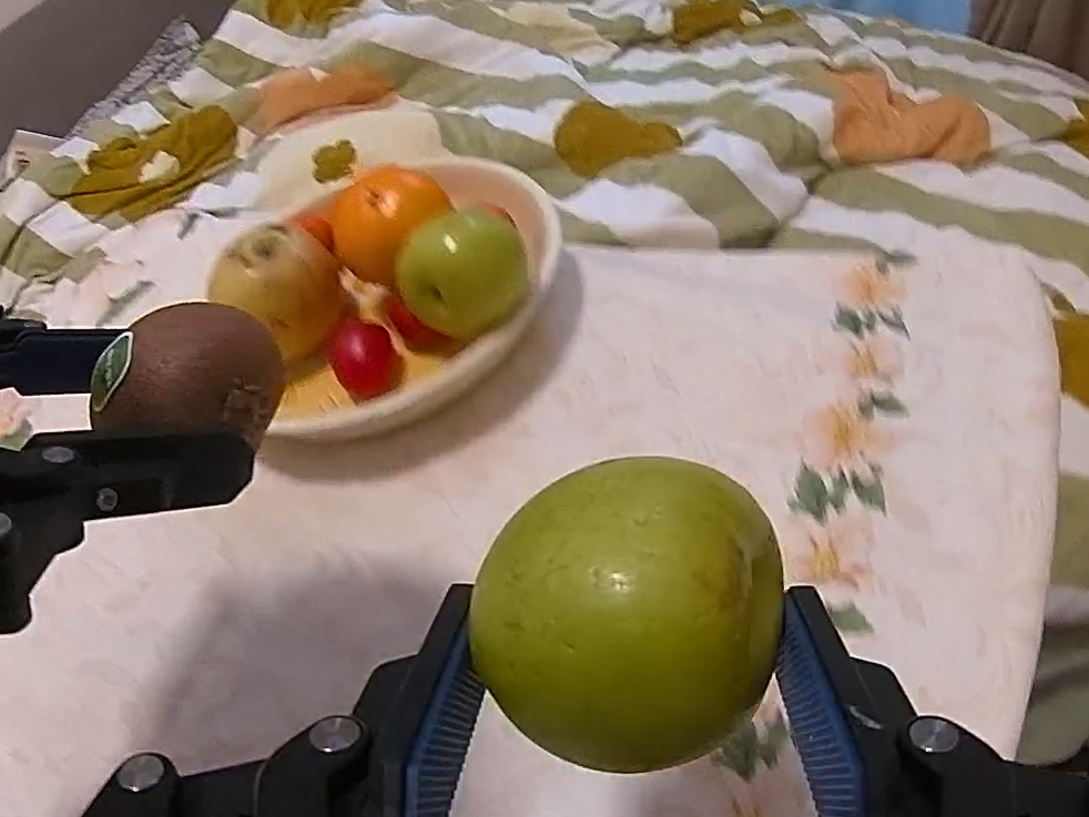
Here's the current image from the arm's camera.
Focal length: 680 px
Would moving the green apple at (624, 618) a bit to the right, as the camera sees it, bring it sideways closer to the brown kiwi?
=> no
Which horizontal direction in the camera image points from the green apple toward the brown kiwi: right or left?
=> left
